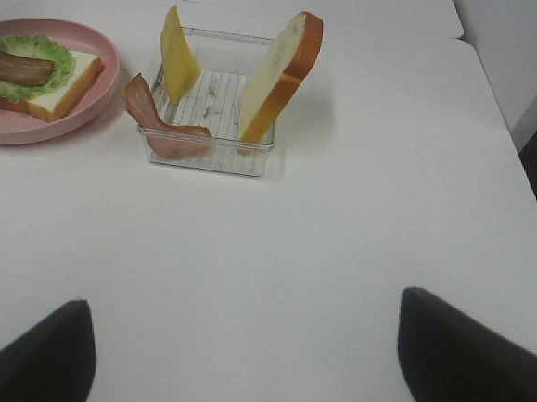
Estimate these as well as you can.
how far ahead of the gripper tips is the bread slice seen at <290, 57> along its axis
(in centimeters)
About 33.6 centimeters
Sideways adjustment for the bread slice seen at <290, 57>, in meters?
0.052 meters to the right
